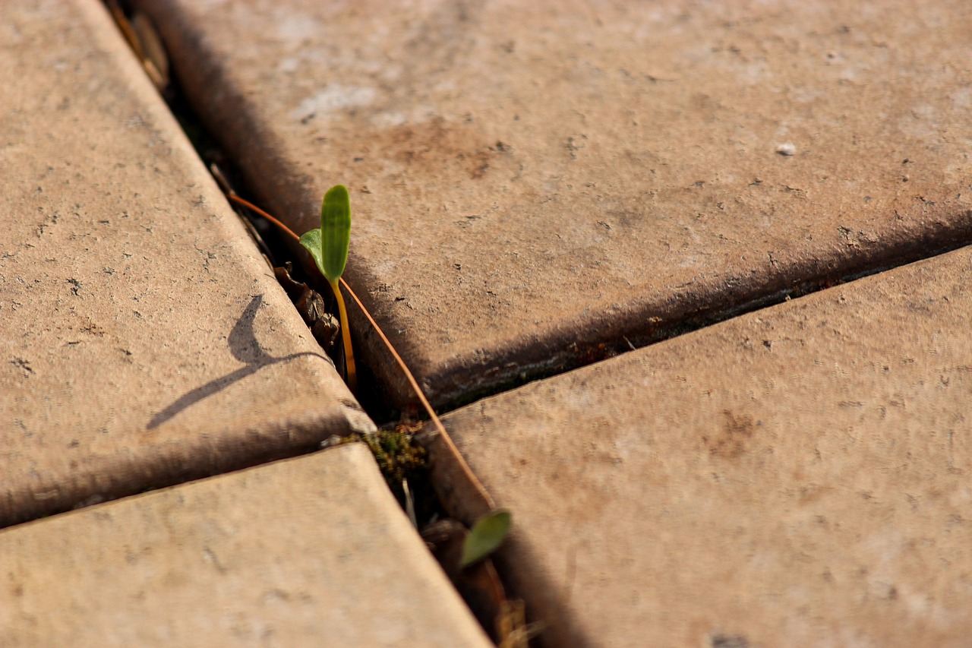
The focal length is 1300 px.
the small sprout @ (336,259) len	3 cm
